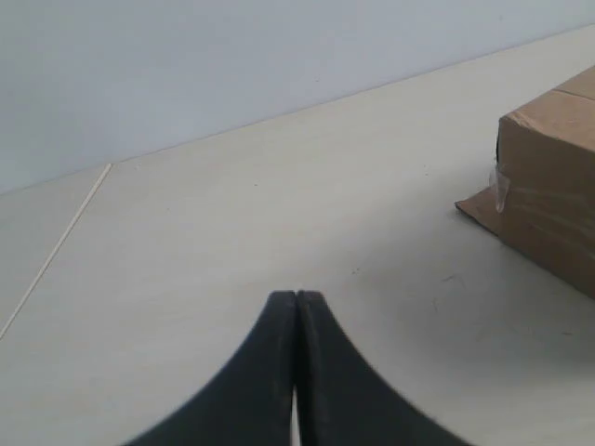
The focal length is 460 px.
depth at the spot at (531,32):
24.2 inches.
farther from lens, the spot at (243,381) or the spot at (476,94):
The spot at (476,94).
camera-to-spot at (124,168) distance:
26.9 inches.
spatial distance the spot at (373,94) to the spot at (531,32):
8.7 inches.
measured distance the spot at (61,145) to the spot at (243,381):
27.5 inches.
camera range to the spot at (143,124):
26.1 inches.
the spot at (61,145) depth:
26.7 inches.
